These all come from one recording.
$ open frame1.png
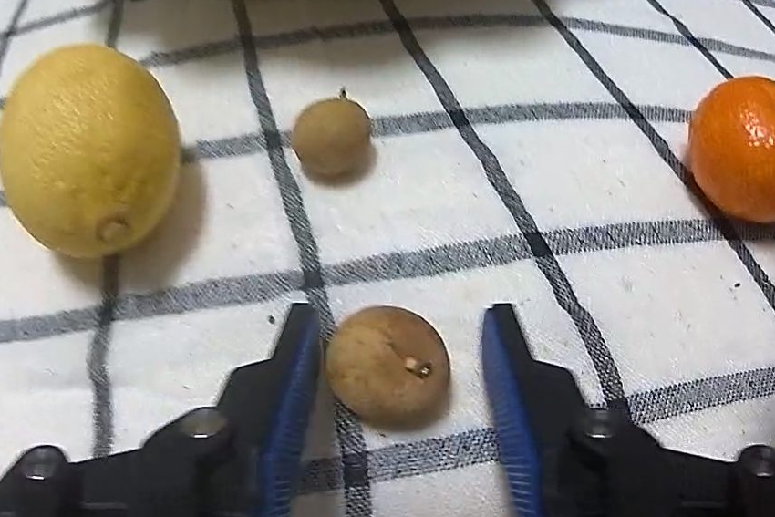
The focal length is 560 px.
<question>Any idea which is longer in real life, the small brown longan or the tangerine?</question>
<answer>The tangerine</answer>
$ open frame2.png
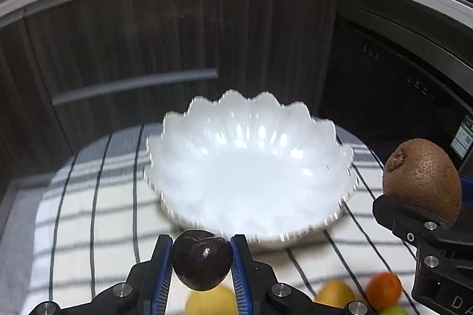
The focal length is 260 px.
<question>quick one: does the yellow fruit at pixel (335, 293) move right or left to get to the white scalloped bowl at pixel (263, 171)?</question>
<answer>Left</answer>
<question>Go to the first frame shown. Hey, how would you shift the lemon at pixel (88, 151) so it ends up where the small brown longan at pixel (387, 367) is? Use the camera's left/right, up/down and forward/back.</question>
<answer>2.8 inches to the right, 1.7 inches down and 0.4 inches back</answer>
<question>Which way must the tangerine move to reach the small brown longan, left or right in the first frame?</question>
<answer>Left</answer>
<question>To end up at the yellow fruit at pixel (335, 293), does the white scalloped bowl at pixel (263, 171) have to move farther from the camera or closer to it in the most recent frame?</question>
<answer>Closer</answer>
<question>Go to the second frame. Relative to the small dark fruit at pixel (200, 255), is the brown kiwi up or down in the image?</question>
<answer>Up</answer>
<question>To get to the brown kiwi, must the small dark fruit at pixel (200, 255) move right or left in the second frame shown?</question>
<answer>Right</answer>
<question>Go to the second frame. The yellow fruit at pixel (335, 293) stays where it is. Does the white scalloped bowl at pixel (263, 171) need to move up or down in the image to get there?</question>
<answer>Down</answer>
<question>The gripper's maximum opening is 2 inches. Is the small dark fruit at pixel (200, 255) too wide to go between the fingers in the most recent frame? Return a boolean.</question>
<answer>False</answer>
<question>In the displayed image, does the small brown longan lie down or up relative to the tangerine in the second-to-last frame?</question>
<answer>Down</answer>
